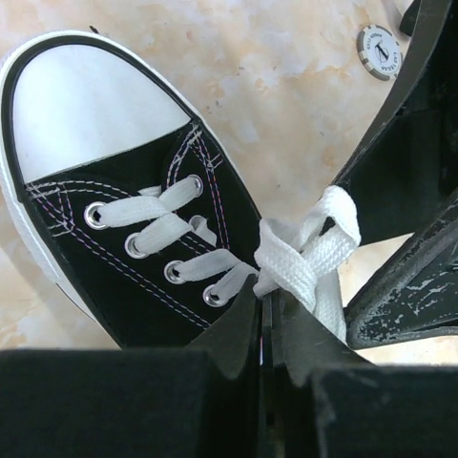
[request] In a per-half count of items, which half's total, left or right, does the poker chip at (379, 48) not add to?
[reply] Left
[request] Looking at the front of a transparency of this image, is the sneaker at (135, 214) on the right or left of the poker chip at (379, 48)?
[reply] Left
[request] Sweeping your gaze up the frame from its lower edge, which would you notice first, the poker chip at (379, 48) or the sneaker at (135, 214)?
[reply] The sneaker
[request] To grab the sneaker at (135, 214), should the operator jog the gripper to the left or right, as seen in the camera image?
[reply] Left
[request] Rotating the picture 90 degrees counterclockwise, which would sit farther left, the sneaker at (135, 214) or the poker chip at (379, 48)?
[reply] The poker chip
